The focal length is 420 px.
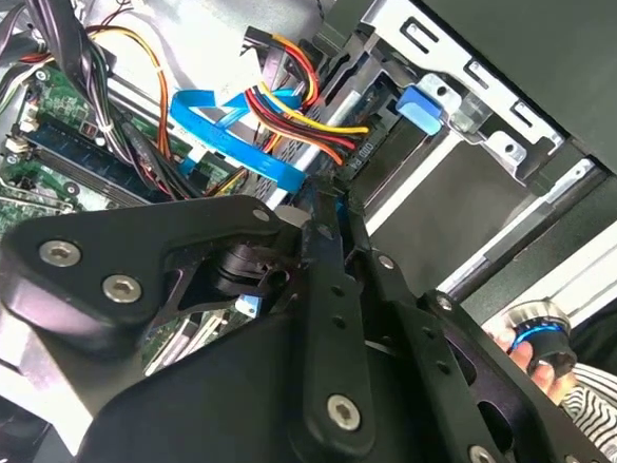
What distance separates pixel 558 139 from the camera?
14.5 cm

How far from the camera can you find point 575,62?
126 millimetres

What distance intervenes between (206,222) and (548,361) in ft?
1.347

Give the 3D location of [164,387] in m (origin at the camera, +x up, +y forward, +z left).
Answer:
(-0.023, 0.062, 0.022)

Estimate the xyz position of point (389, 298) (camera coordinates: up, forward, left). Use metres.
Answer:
(-0.017, 0.108, -0.021)

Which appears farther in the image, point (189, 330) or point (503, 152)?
point (189, 330)

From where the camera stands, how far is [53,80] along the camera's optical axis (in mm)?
274

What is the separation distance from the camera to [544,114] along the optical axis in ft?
0.452

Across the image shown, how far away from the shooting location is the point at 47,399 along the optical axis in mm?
68

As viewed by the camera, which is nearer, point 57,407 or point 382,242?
point 57,407

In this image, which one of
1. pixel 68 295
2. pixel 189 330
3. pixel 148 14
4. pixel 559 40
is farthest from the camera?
pixel 189 330

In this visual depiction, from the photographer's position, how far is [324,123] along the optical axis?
0.165 meters

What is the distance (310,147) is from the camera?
0.167 metres

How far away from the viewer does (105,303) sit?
6.6cm

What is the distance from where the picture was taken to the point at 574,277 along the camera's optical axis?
408mm

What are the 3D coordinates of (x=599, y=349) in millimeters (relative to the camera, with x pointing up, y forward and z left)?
(-195, 691, -479)

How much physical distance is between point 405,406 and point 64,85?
299mm

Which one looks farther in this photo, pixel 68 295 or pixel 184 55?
pixel 184 55

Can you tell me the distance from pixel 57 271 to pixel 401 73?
0.128 m

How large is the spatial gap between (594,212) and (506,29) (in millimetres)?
79

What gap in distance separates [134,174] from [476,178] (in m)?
0.228

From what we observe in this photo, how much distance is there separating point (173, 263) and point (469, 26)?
0.104 meters

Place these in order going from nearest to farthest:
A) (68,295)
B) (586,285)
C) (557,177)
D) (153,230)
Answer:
(68,295), (153,230), (557,177), (586,285)
